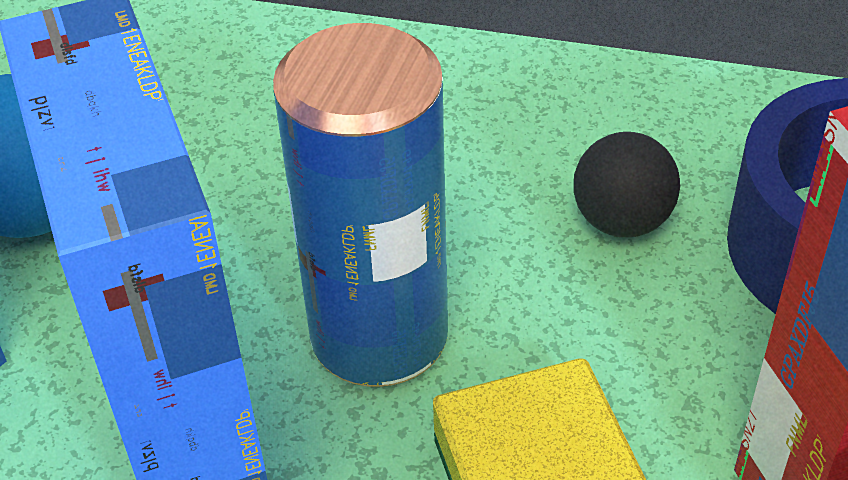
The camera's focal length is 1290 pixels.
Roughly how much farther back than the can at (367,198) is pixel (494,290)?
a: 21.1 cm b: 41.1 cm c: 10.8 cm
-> c
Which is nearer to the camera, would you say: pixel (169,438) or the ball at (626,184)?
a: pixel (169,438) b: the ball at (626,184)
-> a
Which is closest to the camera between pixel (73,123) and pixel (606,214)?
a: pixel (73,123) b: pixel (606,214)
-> a
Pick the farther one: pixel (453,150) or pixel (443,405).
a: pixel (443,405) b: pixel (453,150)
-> b
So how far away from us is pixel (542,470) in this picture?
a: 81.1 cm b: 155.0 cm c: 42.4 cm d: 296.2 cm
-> c
